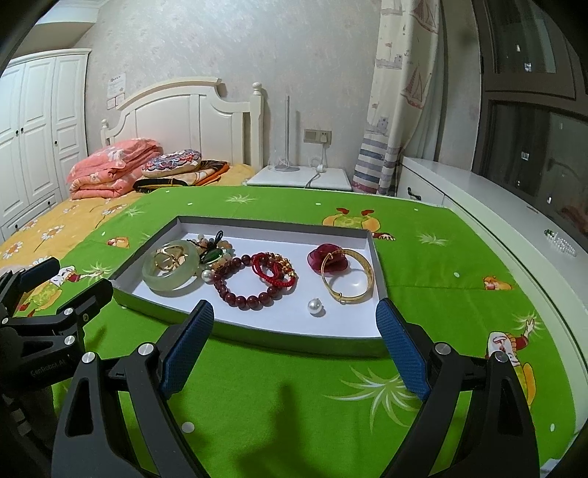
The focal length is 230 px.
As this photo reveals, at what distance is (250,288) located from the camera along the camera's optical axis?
0.239 m

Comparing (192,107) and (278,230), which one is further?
(192,107)

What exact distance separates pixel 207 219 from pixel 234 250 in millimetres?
71

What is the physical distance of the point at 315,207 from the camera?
17.24 inches

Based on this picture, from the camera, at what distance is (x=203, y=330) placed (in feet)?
0.313

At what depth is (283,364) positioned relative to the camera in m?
0.166

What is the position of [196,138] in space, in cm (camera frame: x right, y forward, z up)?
(-68.7, 135.2, 72.6)

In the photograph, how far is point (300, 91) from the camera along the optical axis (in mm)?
1173

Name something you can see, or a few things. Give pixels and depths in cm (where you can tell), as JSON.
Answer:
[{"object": "green cloth", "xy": [294, 404], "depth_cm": 13.6}, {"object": "red cord ornament", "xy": [273, 270]}, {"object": "white window ledge", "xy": [495, 213]}, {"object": "red fabric flower", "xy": [315, 259], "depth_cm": 26.2}, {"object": "pale jade bangle", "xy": [170, 270]}, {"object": "dark red bead bracelet", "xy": [246, 290]}]

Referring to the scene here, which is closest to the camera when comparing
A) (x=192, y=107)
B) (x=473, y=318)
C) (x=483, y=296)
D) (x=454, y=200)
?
(x=473, y=318)

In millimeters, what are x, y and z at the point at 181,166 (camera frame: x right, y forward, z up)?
(-607, 1052, 410)

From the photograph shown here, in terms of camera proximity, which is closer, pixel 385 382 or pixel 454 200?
pixel 385 382

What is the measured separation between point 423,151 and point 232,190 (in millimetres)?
829

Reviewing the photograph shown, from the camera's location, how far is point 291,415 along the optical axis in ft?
0.422

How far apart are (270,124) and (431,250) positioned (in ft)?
4.290

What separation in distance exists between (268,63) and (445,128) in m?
1.094

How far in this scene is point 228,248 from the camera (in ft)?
0.952

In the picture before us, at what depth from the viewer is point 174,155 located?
112.4cm
